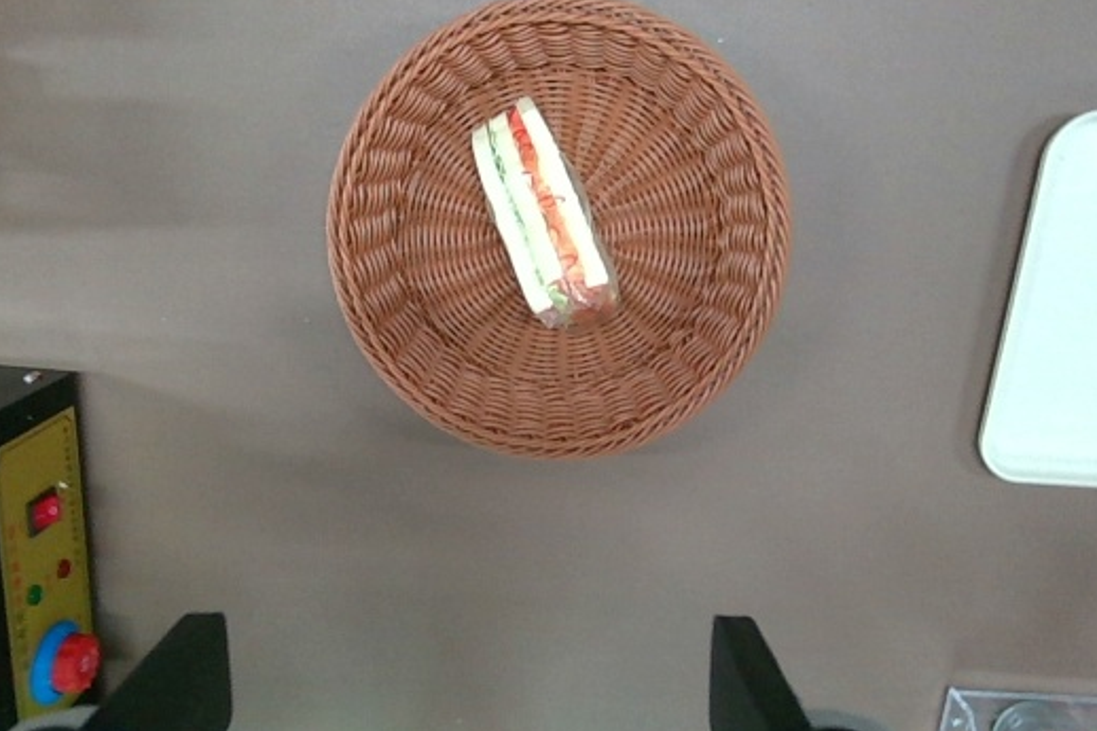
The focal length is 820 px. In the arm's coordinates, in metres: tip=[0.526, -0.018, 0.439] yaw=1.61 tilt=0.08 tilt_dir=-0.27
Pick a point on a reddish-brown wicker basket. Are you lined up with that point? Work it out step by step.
Reddish-brown wicker basket: pixel (661, 130)
Spot straight below the gripper: (530, 293)
Gap right in the picture ≈ 0.087 m
Gap up in the picture ≈ 0.112 m
Picture right, in the arm's axes = (cos(yaw), sin(yaw)) = (cos(1.61), sin(1.61)) = (-0.039, 0.999)
Picture up, in the arm's axes = (-sin(yaw), cos(yaw)) = (-0.999, -0.039)
Move = gap right * picture right + gap up * picture up = 0.087 * (-0.039, 0.999) + 0.112 * (-0.999, -0.039) = (-0.115, 0.083) m
New position = tip + move = (0.526, -0.018) + (-0.115, 0.083) = (0.411, 0.065) m
Length of the move = sqrt((-0.115)^2 + 0.083^2) = 0.142 m
Lined up (within 0.02 m)? 0.142 >= 0.02, so no
